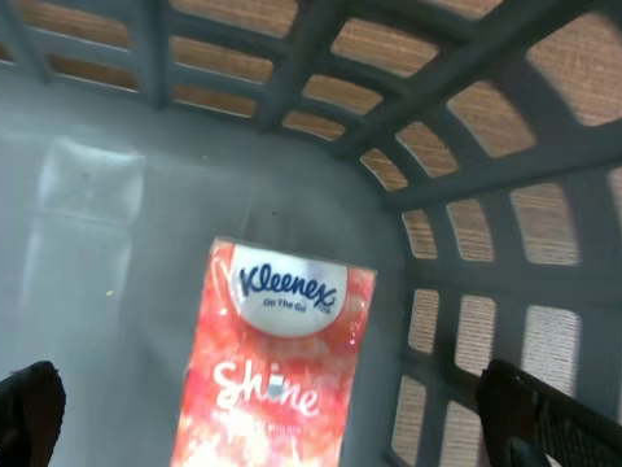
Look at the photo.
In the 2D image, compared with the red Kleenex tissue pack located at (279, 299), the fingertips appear lower.
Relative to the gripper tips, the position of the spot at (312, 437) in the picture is lower.
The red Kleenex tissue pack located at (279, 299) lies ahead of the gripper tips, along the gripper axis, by 31 mm.
